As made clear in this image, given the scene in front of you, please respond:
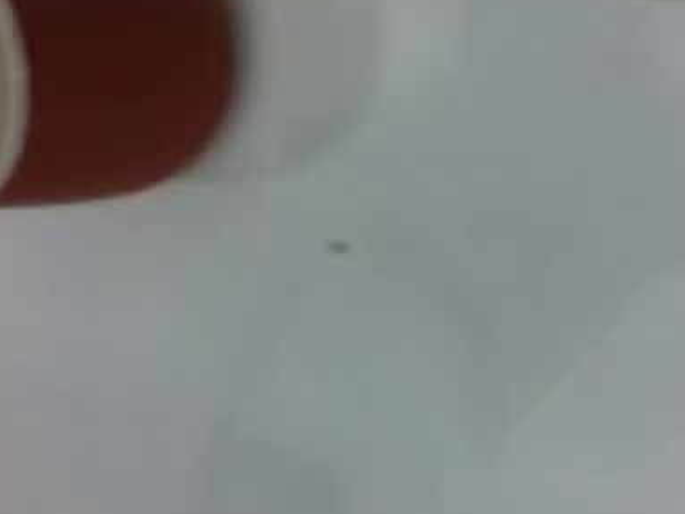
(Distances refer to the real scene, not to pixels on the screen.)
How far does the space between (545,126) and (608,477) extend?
0.353 ft

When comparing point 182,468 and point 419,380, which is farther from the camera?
point 182,468

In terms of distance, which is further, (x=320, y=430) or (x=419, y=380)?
(x=320, y=430)

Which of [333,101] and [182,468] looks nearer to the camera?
[333,101]

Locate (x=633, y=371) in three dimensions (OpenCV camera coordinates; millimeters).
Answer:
(85, 33, 313)

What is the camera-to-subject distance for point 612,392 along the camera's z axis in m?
0.318

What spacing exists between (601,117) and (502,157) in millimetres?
33

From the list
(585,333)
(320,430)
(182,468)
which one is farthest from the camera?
(182,468)

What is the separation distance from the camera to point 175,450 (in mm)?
430

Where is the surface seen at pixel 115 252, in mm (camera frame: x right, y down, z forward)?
(-85, -1, 420)

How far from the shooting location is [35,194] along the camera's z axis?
13.11 inches

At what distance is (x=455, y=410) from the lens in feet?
1.151

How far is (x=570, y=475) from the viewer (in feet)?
1.091

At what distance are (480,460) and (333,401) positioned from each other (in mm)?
58

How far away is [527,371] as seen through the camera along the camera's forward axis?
0.332m

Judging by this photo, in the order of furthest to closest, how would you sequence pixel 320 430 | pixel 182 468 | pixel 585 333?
pixel 182 468
pixel 320 430
pixel 585 333

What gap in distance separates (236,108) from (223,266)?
57 millimetres

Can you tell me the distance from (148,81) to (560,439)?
164mm

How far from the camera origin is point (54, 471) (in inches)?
18.66

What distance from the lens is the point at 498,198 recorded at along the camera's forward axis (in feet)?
1.062

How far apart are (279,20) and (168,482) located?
0.191 m

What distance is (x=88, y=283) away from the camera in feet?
1.420

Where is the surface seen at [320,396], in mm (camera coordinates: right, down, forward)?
(-8, 49, 381)
